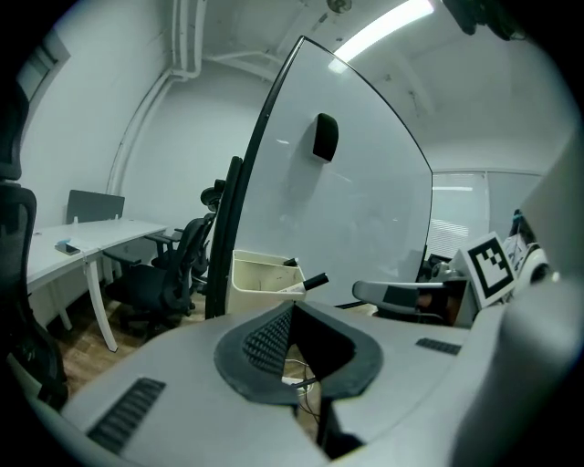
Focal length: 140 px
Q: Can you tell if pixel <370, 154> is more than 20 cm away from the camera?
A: yes
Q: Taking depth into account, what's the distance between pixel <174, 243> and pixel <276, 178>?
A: Looks like 153.0 cm.
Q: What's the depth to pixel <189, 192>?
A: 148.9 cm or so.
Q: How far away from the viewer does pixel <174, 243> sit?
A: Close to 119.3 cm.
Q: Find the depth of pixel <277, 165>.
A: Approximately 26.0 cm.
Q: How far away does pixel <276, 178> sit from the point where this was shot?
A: Roughly 26.3 cm.
